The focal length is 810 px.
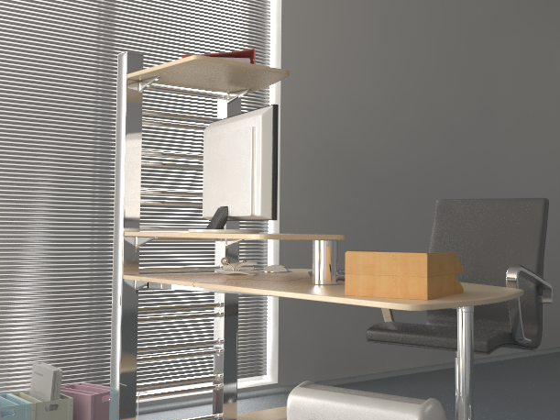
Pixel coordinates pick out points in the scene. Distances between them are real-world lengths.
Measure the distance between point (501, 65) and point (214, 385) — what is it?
3.74m

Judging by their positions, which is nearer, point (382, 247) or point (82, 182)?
point (82, 182)

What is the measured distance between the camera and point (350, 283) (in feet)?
7.08

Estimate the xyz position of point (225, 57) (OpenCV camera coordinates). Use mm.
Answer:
(-200, -556, 2935)

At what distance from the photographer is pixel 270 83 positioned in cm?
309

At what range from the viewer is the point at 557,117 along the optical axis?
21.2 ft

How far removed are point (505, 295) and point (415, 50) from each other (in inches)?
134

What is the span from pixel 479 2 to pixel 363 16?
1.23m

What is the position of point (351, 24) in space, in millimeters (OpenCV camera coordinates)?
(441, -1147, 4992)

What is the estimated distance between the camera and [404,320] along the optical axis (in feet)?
17.2

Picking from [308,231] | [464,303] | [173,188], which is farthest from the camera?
[308,231]

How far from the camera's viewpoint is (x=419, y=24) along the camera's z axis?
540 centimetres

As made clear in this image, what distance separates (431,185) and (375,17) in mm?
1173

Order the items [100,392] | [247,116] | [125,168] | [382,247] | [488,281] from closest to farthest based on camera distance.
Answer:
[247,116], [125,168], [488,281], [100,392], [382,247]

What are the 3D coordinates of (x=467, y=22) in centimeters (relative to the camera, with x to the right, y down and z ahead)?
(133, -133, 574)

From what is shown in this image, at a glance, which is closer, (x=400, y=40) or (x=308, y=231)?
(x=308, y=231)

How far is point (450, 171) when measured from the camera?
5.58 metres

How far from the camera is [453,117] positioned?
561 centimetres

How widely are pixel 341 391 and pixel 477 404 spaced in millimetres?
2168

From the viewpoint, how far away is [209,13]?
14.4ft

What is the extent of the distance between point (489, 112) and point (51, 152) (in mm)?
3353

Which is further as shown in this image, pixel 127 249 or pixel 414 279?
pixel 127 249

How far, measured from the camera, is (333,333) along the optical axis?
4.85m
